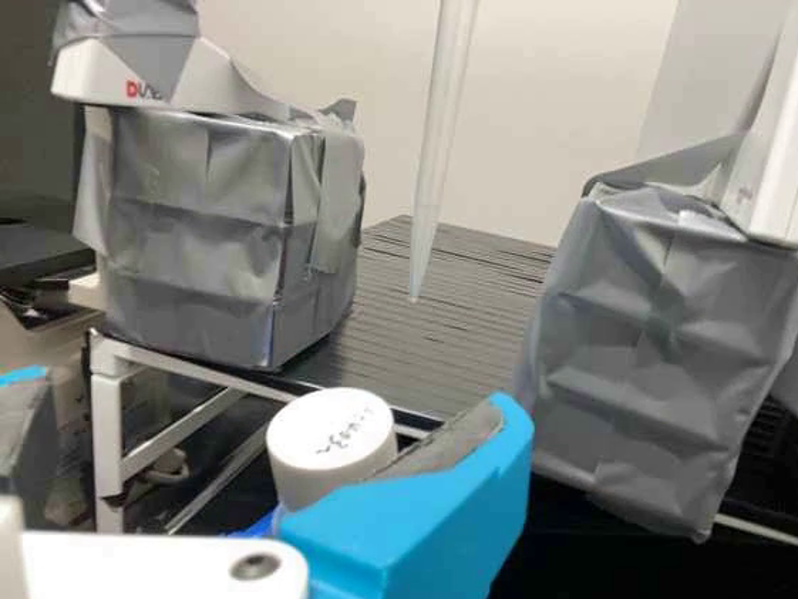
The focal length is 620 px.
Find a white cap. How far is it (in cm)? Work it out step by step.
Position in the image: (330, 437)
Edge pixels: (272, 466), (391, 411)
Span in pixels = √((391 − 272)² + (466 − 411)²) = 131 px
Real span ≈ 3.9 cm
Depth = focal length × real span / span in pixels = 620 × 3.9 / 131 = 18.5 cm
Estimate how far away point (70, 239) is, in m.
0.365
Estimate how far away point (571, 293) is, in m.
0.227
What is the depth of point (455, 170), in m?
0.760
